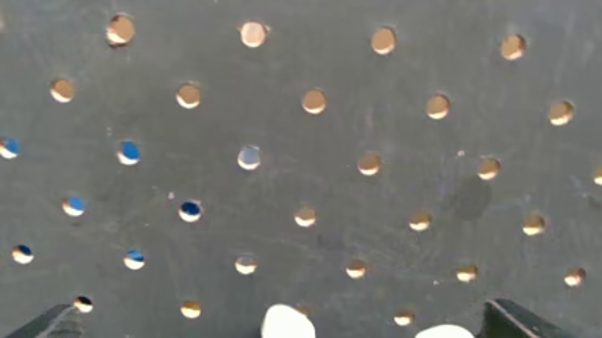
Q1. does the spot at 217,198 sit further than 7 cm away from the lens
A1. Yes

Q2. Distance of the spot at 22,123 from the lens? Round it.
A2. About 10 cm

Q3. how far between the spot at 485,12 and the spot at 167,161
Round it.
A3. About 7 cm

Q4. Can you tell if the spot at 167,161 is more than 5 cm away from the camera?
A4. Yes

Q5. what depth is the spot at 204,246 at
Round it.
A5. About 11 cm

Q6. distance from camera to the spot at 169,250? Round it.
A6. About 11 cm

Q7. what is distance of the spot at 485,12 to the camera
Round it.
A7. About 9 cm

